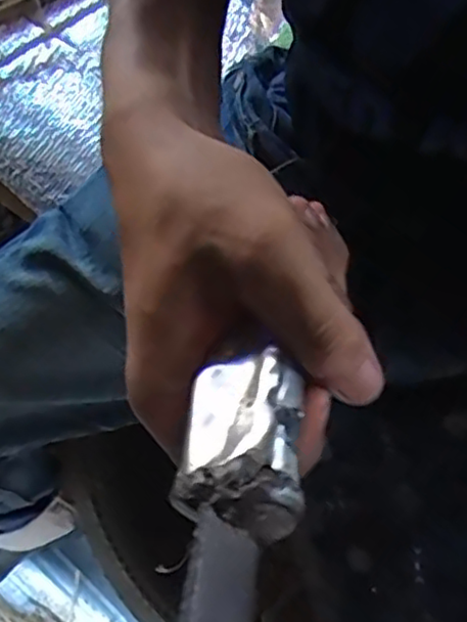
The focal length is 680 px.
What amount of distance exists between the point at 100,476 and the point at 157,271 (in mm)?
536

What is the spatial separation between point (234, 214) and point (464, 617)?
0.333 metres

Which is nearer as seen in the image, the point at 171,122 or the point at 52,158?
the point at 171,122

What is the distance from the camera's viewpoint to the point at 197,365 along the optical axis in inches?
7.92

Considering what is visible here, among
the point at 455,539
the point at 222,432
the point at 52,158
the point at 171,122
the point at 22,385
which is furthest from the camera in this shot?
the point at 52,158

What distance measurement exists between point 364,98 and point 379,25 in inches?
1.36

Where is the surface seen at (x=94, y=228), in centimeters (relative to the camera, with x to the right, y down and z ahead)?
(-9.8, -5.8, 47.0)

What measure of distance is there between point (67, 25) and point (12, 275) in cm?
30.2

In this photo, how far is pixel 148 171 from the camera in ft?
0.694

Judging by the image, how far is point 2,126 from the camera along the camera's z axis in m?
0.628

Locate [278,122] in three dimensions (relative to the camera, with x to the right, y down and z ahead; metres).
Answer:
(0.028, -0.119, 0.432)

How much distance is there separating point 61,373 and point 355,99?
0.272 meters

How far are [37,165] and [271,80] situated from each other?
0.836ft

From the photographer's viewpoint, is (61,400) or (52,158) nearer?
(61,400)

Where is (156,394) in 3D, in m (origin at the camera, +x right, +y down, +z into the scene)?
(-0.023, 0.025, 0.201)

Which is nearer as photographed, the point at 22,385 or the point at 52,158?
the point at 22,385

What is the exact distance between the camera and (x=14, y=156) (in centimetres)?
62.1

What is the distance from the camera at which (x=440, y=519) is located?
16.19 inches

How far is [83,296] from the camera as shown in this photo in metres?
0.458

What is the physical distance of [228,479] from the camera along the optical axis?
168mm

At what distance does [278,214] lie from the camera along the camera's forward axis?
19.0 cm

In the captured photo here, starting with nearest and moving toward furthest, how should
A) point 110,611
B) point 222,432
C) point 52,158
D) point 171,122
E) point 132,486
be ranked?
point 222,432, point 171,122, point 52,158, point 132,486, point 110,611

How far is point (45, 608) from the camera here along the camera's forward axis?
0.955 meters
